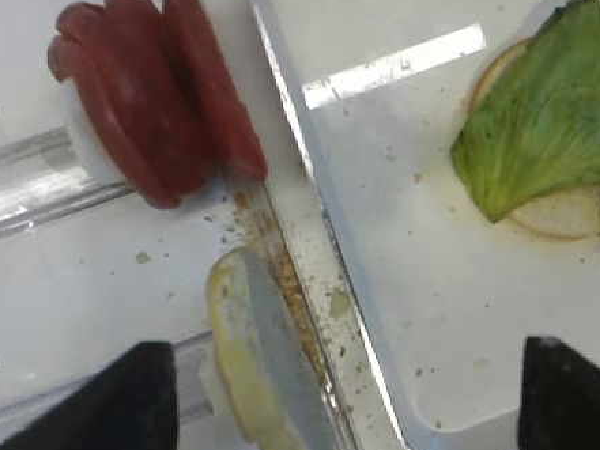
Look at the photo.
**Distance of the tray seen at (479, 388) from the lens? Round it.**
0.30 m

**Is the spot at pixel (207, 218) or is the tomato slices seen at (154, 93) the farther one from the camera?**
the spot at pixel (207, 218)

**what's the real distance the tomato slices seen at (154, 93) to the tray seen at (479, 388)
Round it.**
0.19 m

